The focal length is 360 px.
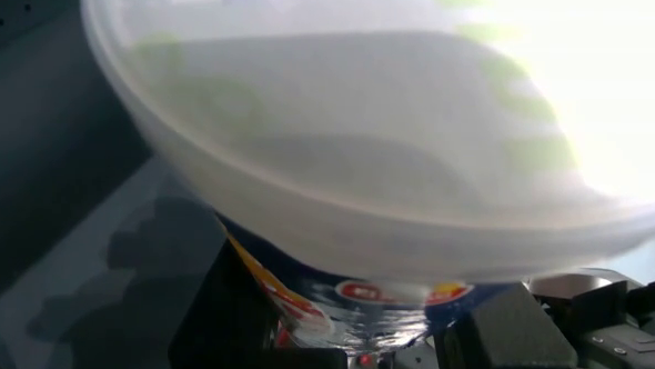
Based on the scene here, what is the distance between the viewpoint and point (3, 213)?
0.712ft

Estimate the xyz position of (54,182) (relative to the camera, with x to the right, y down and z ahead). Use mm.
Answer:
(-180, -1, 234)

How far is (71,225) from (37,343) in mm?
70

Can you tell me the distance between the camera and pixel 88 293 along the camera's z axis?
0.684 ft

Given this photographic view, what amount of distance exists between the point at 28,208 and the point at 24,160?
36 mm

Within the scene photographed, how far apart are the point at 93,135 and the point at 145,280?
116mm

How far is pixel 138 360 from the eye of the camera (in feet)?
0.66

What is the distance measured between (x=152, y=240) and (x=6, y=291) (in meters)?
0.08

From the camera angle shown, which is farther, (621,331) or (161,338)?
(621,331)

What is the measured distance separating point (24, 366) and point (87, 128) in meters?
0.16

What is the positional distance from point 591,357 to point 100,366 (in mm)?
448

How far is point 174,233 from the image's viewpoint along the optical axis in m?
0.24

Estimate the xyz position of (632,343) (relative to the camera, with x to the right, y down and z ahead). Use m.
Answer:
(0.284, 0.149, 0.344)

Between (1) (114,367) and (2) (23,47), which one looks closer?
(1) (114,367)

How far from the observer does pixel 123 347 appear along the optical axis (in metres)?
0.20

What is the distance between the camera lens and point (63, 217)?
0.23m

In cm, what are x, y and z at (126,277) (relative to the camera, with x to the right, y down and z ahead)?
(-12.4, 5.7, 21.8)

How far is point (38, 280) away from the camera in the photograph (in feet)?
0.67

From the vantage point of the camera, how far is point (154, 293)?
0.718ft

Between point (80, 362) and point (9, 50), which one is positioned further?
point (9, 50)

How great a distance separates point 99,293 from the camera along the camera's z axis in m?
0.21
